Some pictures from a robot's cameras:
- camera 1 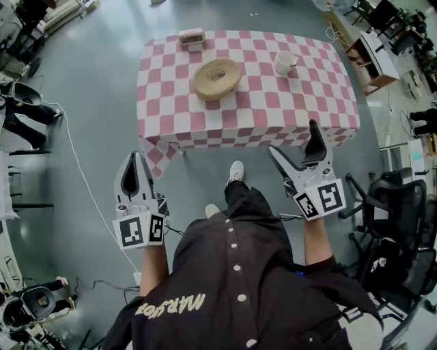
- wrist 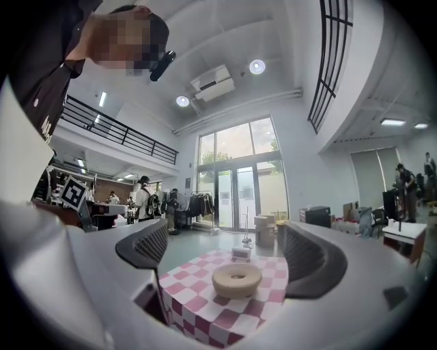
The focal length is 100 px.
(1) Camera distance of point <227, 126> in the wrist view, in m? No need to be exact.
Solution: 4.5 m
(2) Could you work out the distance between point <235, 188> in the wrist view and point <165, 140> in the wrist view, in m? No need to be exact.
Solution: 4.0 m
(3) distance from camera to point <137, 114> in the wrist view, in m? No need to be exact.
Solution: 3.3 m
